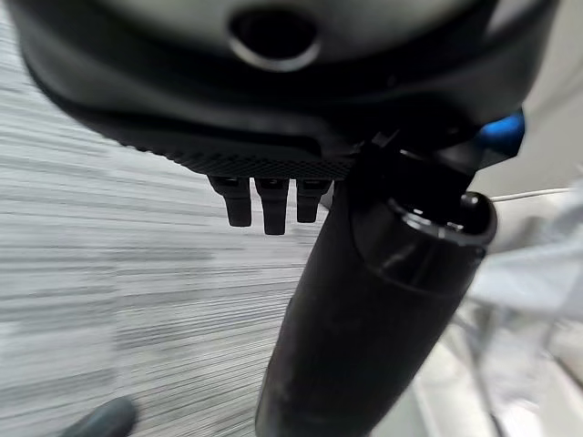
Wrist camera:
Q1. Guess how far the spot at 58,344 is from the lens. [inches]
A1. ~18.1 inches

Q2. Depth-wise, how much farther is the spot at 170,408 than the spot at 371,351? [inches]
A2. ~16.0 inches

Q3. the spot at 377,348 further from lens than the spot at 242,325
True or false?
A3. false

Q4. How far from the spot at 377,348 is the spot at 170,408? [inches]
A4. ~22.2 inches

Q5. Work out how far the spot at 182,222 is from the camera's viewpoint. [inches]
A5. ~27.1 inches

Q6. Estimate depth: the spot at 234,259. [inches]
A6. ~28.1 inches

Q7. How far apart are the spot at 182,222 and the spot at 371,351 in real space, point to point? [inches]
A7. ~26.9 inches

